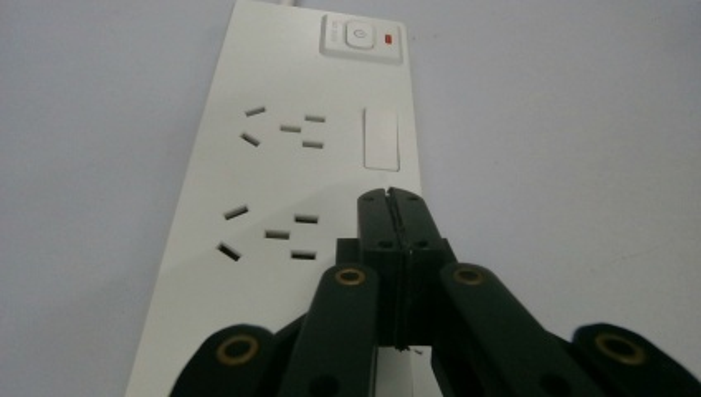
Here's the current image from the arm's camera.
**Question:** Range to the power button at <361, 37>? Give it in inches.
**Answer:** approximately 6.5 in

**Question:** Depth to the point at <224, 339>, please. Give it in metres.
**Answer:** approximately 0.060 m

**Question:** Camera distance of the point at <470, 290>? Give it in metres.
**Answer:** approximately 0.067 m

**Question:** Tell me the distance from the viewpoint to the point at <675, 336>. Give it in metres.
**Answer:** approximately 0.145 m

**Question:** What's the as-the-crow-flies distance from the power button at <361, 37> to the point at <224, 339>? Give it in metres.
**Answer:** approximately 0.147 m

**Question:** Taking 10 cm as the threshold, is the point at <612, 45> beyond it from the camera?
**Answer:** yep

